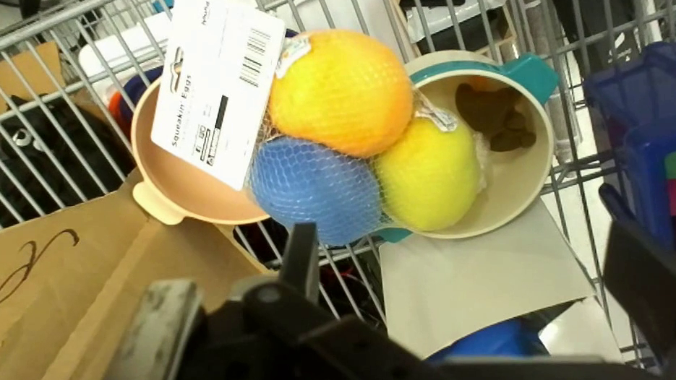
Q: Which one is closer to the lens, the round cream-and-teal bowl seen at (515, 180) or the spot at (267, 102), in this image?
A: spot at (267, 102)
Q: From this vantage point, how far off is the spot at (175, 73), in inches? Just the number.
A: 12.5
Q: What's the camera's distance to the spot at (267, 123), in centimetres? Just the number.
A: 29.9
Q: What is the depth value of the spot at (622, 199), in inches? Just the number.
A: 14.6
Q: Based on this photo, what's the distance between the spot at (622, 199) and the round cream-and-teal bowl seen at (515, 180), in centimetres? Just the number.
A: 8.1
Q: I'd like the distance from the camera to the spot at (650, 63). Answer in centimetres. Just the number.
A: 33.8
